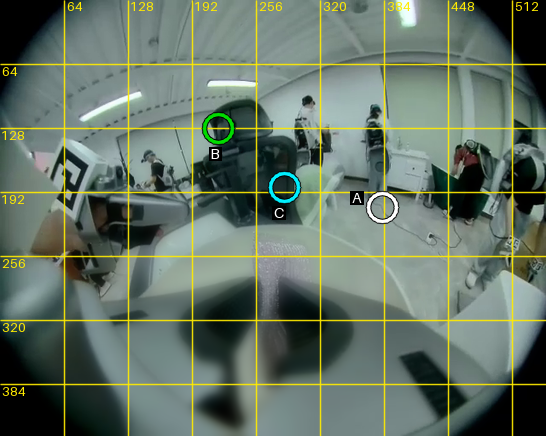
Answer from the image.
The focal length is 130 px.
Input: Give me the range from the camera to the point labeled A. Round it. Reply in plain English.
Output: Close to 163 cm.
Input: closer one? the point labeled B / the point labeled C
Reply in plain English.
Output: I'd say the point labeled B.
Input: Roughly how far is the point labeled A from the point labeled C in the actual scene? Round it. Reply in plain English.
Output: About 193 cm apart.
